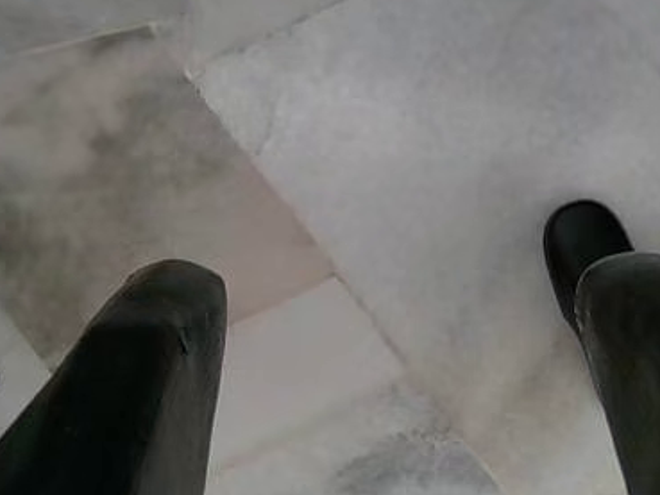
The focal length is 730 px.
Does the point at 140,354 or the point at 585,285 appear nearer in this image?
the point at 140,354

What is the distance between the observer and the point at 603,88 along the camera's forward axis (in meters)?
0.593

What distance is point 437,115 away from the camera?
621 mm

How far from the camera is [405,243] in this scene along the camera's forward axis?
639 mm

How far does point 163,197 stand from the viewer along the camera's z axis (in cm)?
68.2

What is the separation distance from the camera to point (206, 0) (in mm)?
650

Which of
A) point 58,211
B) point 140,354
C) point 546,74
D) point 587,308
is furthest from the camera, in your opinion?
point 58,211

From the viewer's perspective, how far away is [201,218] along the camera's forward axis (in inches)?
26.62

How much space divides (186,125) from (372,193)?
0.600 ft

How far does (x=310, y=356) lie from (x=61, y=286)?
256 mm

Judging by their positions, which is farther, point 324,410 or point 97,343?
point 324,410

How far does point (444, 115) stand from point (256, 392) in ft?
1.007

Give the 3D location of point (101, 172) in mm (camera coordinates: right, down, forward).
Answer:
(-216, -71, 693)

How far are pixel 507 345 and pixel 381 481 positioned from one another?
0.564 feet

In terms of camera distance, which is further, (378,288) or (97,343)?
(378,288)

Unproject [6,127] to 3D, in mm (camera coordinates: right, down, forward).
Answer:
(-313, -116, 711)

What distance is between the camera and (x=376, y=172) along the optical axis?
0.637 meters

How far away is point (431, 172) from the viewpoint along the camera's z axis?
0.628 meters

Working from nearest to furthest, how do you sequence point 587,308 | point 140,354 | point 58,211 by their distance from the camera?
1. point 140,354
2. point 587,308
3. point 58,211

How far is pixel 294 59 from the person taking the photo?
2.103 feet

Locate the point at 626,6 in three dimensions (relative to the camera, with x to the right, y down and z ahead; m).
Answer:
(0.244, -0.199, 0.583)

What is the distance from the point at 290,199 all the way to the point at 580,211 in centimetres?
25.1

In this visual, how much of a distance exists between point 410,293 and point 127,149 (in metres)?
0.295
